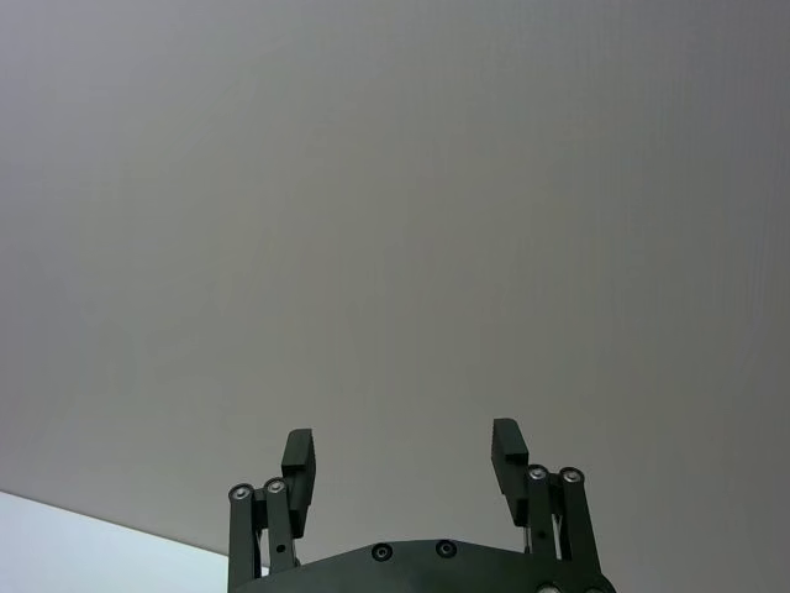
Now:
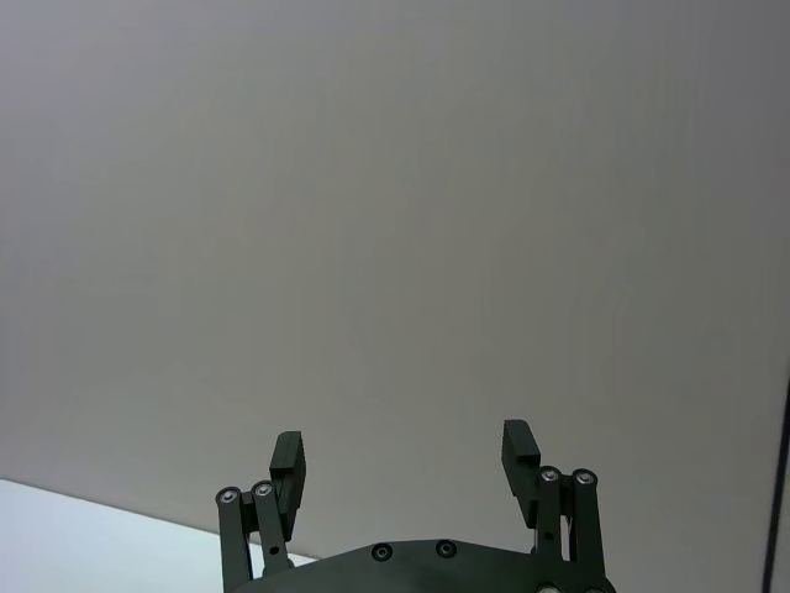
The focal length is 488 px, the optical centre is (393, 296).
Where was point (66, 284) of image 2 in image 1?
[66, 299]
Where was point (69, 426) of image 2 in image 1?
[69, 440]
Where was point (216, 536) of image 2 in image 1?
[216, 555]
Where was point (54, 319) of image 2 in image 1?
[55, 333]
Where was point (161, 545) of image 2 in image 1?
[160, 563]
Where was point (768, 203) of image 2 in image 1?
out of view
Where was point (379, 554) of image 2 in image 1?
on the gripper
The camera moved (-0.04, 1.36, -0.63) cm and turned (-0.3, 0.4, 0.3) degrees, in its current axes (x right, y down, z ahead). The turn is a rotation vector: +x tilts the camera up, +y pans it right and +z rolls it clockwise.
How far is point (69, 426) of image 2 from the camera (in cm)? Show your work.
Match in image 1: (69, 440)
Lens distortion: small
Without the rotation = (69, 440) rotated by (0.3, -0.4, -0.3) degrees = (65, 440)
Parallax in y = 440 − 426 = 14 px
Pixels from centre = 440 − 296 = 144 px
Depth = (focal length × move down − pixels from centre × move ahead) ÷ parallax = (488 × 1.36 − 144 × (-0.63)) ÷ 14 = (663.68 − (-90.72)) ÷ 14 = 754.4 ÷ 14 = 53.9 cm
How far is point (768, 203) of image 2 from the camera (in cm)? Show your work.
Match in image 1: out of view, so can't triangulate
Estimated depth ≈ 23.3 cm
